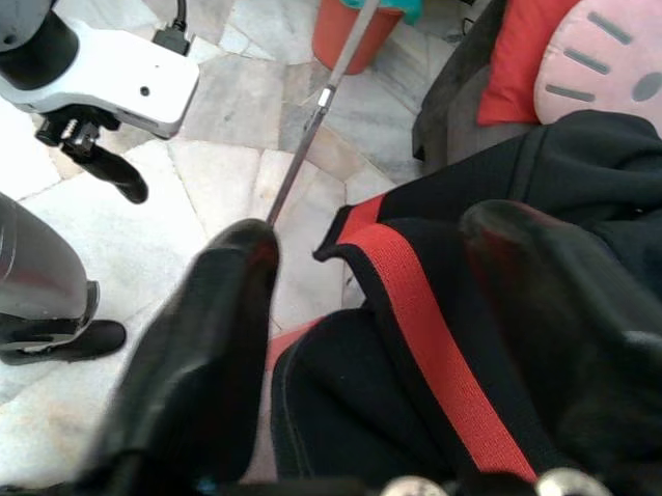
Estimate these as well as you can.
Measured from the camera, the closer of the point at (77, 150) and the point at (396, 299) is the point at (396, 299).
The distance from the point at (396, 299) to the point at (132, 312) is 786 millimetres.
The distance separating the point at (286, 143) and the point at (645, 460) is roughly 1078 millimetres.
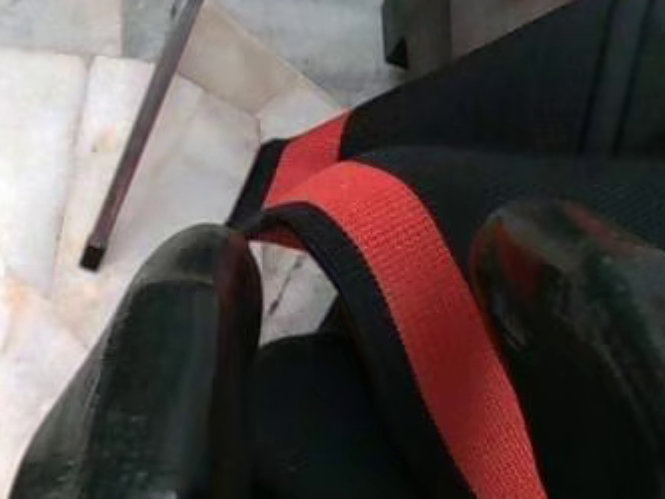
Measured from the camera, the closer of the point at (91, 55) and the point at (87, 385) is the point at (87, 385).
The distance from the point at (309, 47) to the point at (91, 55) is 322 millimetres.
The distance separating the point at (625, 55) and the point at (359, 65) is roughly 1080 millimetres.
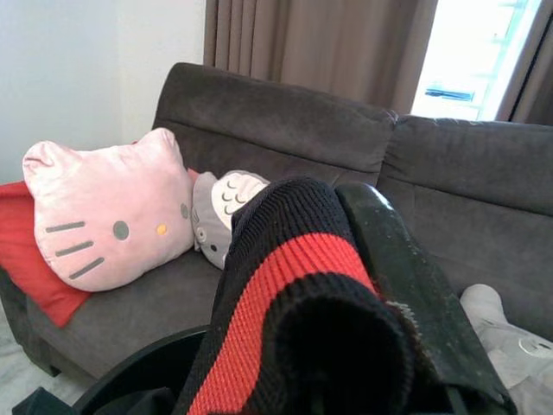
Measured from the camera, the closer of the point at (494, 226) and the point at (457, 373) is the point at (457, 373).
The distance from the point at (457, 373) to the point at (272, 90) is 1121 millimetres.
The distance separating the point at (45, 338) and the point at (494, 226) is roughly 1156 millimetres.
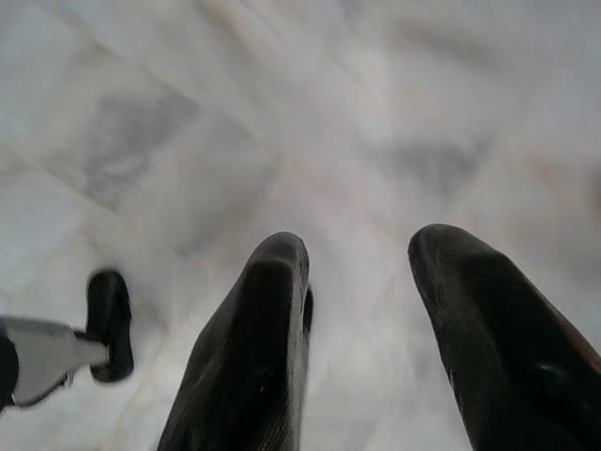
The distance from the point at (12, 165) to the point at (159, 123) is 282 millimetres.
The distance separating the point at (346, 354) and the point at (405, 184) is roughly 305 millimetres.
